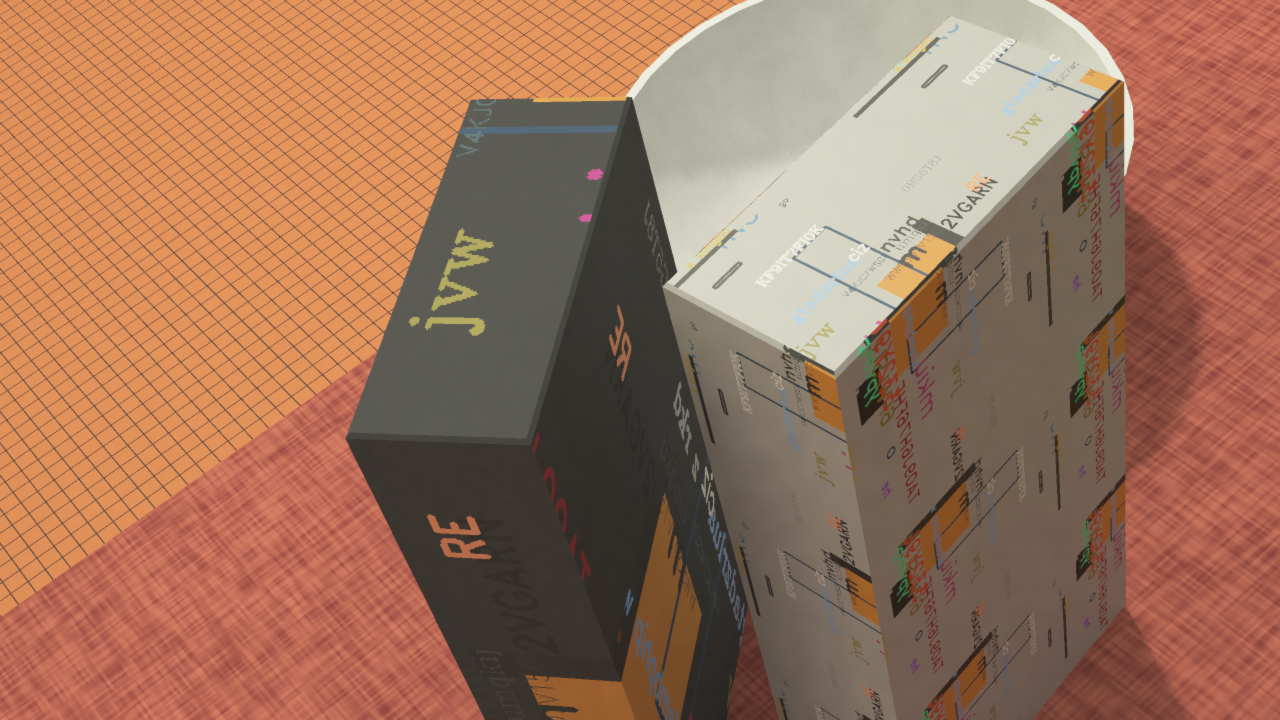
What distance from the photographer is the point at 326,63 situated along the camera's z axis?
1849 mm

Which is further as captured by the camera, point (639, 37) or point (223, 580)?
point (639, 37)

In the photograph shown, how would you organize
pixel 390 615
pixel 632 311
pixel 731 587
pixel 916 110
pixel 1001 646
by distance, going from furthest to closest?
pixel 390 615
pixel 731 587
pixel 1001 646
pixel 632 311
pixel 916 110

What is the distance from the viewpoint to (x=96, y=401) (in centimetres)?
159.7

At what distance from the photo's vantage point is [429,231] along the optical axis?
360 mm

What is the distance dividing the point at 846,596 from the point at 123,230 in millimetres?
1479

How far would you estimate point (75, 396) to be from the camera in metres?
1.61

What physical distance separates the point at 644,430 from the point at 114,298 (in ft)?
4.51

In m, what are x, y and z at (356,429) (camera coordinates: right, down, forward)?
(-0.050, 0.012, 0.330)

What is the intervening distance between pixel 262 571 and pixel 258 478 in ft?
0.12

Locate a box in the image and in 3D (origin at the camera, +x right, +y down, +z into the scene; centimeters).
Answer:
(925, 388), at (5.1, 0.5, 33.6)

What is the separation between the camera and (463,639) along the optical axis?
37.7 cm

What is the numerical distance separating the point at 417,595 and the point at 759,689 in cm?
10.2

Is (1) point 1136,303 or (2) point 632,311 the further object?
(1) point 1136,303

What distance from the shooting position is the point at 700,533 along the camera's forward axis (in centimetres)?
43.9

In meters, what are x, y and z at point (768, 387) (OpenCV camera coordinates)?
(0.023, 0.005, 0.329)

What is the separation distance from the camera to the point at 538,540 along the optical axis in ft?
1.12

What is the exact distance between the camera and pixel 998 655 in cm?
41.9
